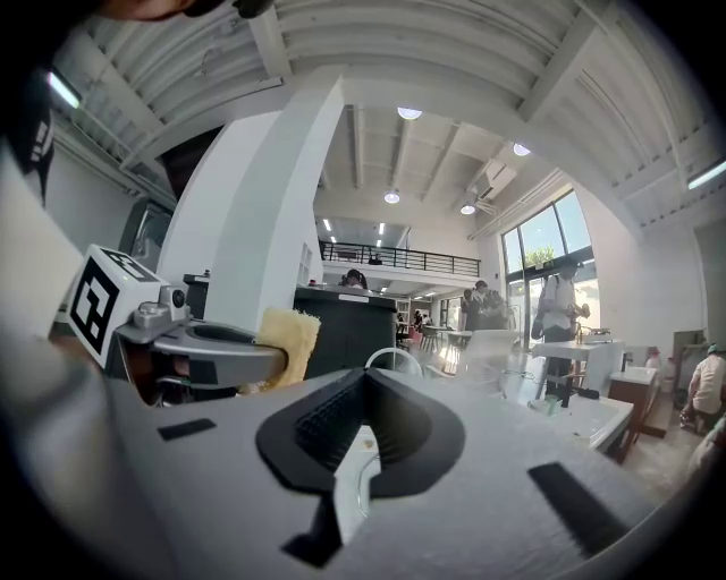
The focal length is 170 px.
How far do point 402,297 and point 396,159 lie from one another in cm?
505.7

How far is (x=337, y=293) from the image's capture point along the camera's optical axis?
692 mm

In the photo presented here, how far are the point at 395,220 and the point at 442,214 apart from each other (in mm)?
2038

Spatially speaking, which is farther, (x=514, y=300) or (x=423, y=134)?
(x=514, y=300)

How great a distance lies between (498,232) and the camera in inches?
209.45

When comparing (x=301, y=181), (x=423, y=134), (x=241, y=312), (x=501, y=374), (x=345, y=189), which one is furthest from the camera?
(x=345, y=189)

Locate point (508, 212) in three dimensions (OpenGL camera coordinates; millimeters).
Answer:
(4574, 2289, -4397)

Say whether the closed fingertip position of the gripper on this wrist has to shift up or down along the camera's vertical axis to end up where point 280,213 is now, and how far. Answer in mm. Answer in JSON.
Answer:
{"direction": "up", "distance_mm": 266}

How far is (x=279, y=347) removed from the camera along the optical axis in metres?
0.122

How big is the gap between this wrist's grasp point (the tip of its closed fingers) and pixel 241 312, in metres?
0.471

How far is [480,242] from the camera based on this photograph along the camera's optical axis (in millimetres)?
6288

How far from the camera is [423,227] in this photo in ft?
20.333

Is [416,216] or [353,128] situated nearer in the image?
[353,128]

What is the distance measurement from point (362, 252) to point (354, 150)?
11.657 ft

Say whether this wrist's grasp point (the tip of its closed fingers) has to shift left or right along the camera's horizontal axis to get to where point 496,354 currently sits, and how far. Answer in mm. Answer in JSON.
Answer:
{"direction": "right", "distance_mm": 859}

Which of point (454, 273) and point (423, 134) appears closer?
point (423, 134)

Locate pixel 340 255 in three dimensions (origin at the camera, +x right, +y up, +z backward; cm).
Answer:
(-104.3, 100.9, -626.8)

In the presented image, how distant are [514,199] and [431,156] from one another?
9.488 ft

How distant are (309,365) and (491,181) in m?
6.084

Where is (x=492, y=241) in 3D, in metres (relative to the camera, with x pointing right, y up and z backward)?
(4.723, 1.542, -5.553)

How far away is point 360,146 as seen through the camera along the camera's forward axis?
4366 mm

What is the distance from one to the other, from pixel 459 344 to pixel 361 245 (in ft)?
15.767

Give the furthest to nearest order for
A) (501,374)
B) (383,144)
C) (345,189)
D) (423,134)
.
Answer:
(345,189) → (383,144) → (423,134) → (501,374)

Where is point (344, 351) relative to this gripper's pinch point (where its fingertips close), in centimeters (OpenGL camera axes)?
(-10.0, -25.2, -60.3)

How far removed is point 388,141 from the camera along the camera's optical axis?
4.221 metres

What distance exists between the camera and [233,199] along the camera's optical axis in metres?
0.461

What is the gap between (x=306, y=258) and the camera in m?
2.682
